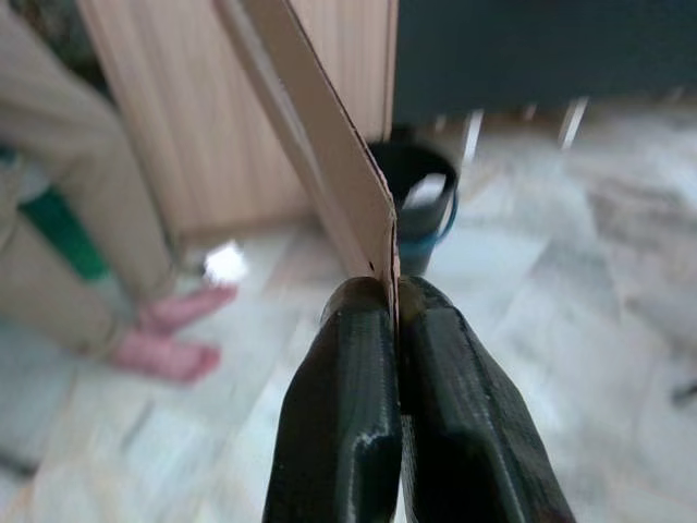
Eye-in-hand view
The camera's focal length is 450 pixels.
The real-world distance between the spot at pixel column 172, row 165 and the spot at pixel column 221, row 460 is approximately 64.5 centimeters.
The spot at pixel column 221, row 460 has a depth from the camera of 81.4 centimeters.
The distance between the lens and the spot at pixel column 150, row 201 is 85.4 centimeters.
